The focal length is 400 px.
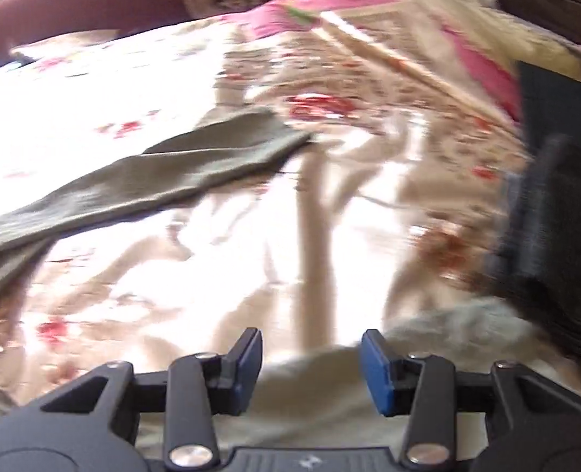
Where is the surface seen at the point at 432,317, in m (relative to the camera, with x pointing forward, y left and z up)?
(0.243, -0.090, -0.052)

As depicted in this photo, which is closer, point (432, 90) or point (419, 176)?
point (419, 176)

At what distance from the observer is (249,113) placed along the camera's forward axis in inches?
19.71

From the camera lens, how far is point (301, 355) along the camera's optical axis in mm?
223

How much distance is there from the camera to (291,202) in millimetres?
363

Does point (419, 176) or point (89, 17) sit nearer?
point (419, 176)

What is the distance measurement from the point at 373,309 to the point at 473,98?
0.331 metres

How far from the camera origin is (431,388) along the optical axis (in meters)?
0.076

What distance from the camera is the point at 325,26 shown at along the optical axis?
0.652 m

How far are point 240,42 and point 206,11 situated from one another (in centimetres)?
132.9

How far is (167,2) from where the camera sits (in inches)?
67.14

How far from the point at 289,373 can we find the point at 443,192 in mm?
229

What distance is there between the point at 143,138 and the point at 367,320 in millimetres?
390

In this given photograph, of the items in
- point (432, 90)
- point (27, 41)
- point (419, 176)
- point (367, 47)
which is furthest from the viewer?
point (27, 41)

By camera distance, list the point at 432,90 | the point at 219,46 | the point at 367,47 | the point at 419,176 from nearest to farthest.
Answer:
the point at 419,176 → the point at 432,90 → the point at 367,47 → the point at 219,46

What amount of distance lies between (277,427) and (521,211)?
0.220 meters

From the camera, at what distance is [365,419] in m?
0.196

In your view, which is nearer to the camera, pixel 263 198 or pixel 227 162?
pixel 263 198

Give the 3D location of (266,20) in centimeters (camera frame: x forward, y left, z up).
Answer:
(74.1, 5.3, 43.9)

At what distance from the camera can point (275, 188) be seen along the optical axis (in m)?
0.385

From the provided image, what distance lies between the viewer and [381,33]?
56.6cm

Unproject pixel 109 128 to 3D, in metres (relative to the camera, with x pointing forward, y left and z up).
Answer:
(0.525, 0.260, 0.154)

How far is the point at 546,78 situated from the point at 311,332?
0.506m
